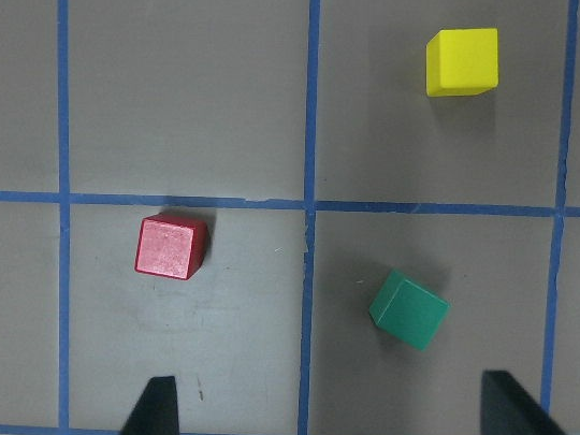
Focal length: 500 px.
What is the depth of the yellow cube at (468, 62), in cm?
43.0
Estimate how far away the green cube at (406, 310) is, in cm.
44.9
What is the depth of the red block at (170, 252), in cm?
43.3
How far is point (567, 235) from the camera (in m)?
0.49
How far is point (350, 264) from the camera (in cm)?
49.5
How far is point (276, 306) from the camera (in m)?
0.50
